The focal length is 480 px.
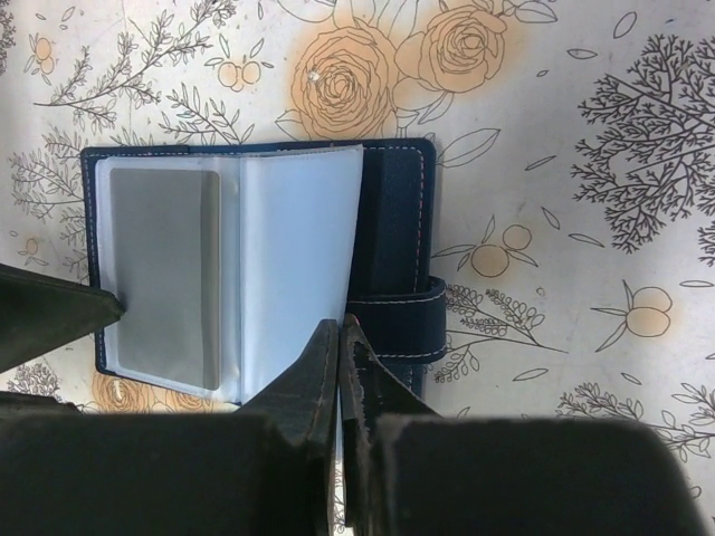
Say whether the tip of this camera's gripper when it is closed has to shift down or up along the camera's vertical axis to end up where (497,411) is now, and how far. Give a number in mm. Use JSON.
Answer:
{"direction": "down", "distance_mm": 27}

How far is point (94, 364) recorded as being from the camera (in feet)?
0.75

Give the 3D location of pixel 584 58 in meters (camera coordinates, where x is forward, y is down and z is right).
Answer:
(0.140, -0.060, 0.065)

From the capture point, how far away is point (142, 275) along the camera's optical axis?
0.628 ft

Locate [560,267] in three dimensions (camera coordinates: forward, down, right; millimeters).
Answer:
(148, 0, 61)

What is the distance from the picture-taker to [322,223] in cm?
15.2

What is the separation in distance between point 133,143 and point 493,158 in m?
0.15

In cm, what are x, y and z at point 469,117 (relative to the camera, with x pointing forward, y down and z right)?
(15.3, -4.7, 3.5)

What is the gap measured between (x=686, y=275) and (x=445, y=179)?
74 mm

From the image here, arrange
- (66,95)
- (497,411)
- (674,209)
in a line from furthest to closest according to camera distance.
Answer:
(66,95) → (497,411) → (674,209)

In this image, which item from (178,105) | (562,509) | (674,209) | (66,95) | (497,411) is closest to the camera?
(562,509)

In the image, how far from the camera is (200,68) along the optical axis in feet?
0.61

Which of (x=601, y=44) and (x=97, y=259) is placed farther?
(x=97, y=259)

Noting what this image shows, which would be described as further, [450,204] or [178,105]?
[178,105]

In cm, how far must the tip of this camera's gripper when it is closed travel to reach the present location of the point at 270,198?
4.7

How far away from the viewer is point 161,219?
0.18 meters

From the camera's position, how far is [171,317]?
0.615ft

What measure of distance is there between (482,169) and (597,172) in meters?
0.03

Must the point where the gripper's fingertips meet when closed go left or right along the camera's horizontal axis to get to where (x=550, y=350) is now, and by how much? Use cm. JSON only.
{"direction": "right", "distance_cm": 6.5}

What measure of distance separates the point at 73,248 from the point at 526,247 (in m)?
0.20

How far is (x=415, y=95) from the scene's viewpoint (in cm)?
15.8

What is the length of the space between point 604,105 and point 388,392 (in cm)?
10.7

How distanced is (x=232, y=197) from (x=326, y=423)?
0.342ft

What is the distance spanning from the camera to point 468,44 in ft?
0.49

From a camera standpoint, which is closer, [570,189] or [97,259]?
[570,189]

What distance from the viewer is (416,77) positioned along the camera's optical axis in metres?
0.16

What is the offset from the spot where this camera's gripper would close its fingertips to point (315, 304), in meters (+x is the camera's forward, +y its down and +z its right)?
(0.006, -0.008, -0.008)
